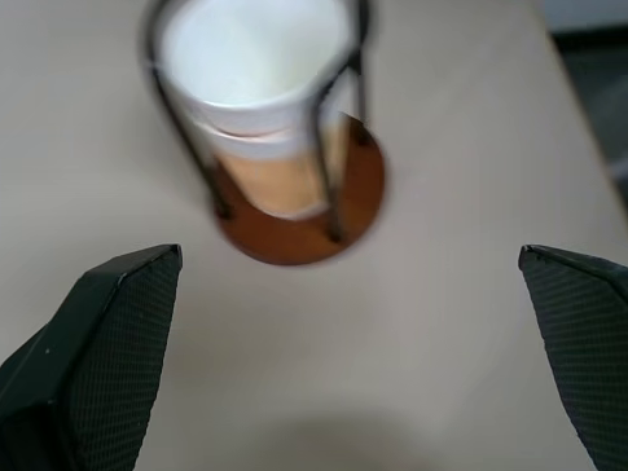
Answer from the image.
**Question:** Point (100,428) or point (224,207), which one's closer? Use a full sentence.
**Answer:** Depth-wise, of point (224,207) and point (100,428), the nearer is point (100,428).

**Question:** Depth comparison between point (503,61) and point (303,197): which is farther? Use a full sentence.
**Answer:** For point (503,61) versus point (303,197), the deeper object is point (503,61).

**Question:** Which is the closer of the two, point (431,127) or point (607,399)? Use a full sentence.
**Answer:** When point (431,127) and point (607,399) are compared by distance to the camera, the closer is point (607,399).

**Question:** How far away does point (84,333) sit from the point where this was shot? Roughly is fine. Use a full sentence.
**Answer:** In this image, the depth of point (84,333) is roughly 0.06 m.

